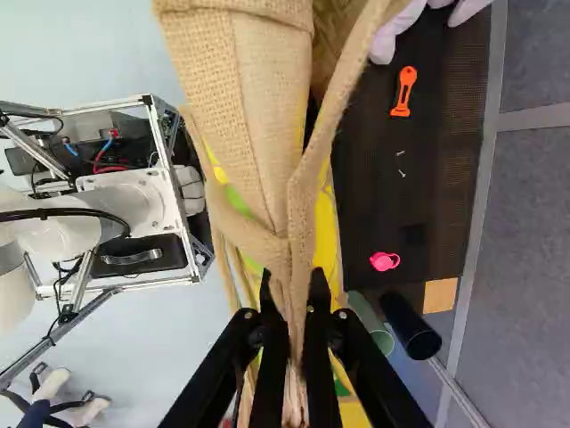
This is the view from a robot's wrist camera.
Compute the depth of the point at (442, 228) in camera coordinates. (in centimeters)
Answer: 58.4
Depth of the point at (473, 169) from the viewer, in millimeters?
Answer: 537
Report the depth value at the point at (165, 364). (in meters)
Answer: 1.391
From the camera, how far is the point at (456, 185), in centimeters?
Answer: 54.8
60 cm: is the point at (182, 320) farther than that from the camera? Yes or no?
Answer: Yes.
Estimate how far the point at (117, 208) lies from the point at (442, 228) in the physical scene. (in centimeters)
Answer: 82.1
